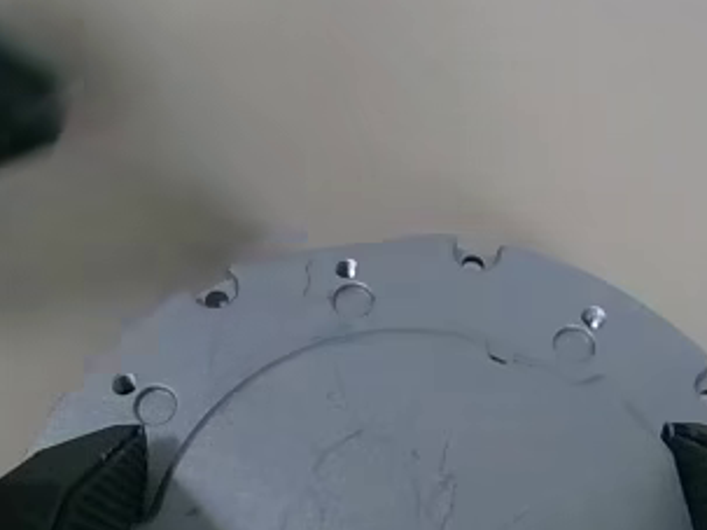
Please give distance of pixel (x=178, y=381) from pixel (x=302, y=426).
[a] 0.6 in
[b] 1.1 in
[a]
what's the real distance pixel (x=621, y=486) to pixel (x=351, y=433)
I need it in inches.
1.1 in
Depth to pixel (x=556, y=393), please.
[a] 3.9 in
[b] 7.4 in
[a]
